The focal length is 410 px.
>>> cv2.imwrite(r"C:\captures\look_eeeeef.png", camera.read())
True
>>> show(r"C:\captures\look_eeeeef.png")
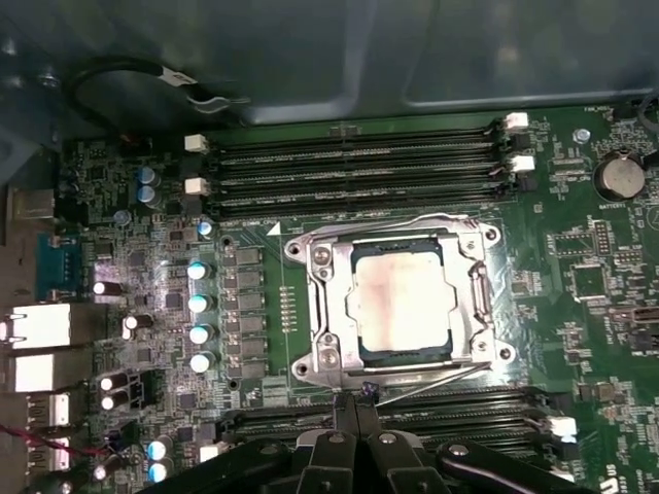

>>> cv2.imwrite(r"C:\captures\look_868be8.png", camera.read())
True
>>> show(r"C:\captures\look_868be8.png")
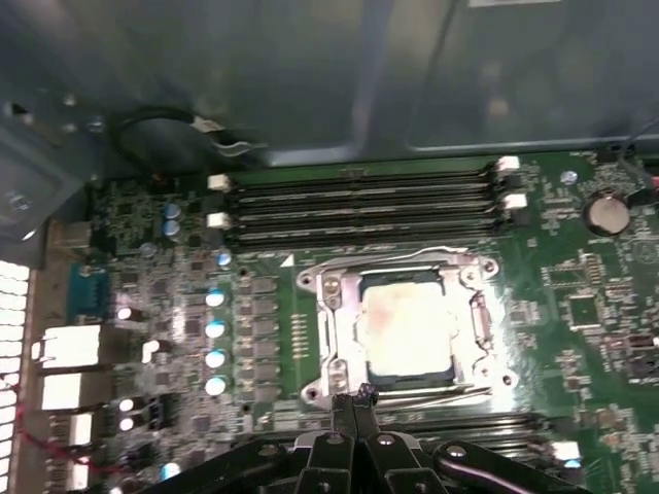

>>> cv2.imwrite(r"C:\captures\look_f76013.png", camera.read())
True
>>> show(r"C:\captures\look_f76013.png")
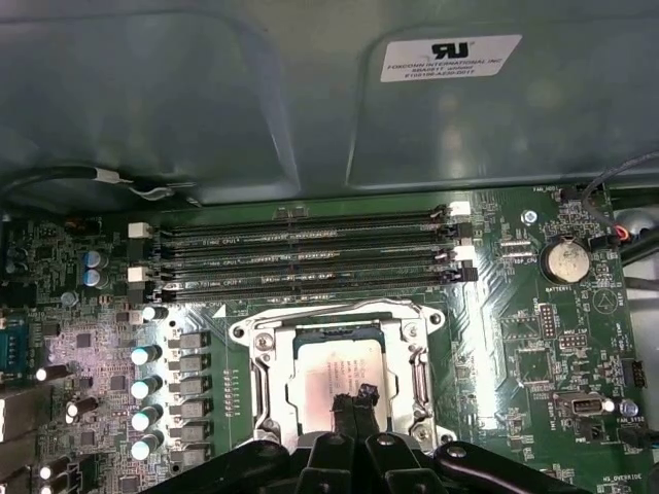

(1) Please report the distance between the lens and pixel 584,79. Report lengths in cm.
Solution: Somewhere near 11 cm.
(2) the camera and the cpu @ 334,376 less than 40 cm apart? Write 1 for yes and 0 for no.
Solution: 1
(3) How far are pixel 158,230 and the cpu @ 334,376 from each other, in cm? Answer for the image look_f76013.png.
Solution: Roughly 11 cm.
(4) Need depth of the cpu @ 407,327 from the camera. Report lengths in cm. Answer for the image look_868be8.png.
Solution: 20 cm from the camera.
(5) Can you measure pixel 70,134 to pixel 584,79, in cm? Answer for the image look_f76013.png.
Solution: Straight line: 15 cm.
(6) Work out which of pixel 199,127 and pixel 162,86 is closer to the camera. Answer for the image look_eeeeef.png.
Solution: Pixel 162,86 is in front.
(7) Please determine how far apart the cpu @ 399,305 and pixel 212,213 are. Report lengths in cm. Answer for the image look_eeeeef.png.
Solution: About 9 cm.
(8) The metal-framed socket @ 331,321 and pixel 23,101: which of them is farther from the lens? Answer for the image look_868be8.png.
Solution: The metal-framed socket @ 331,321.
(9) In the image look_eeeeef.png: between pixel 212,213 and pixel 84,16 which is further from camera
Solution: It's pixel 212,213.
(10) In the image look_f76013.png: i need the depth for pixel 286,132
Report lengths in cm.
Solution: That's 13 cm.
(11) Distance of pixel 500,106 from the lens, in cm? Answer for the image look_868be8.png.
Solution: I'd say 18 cm.
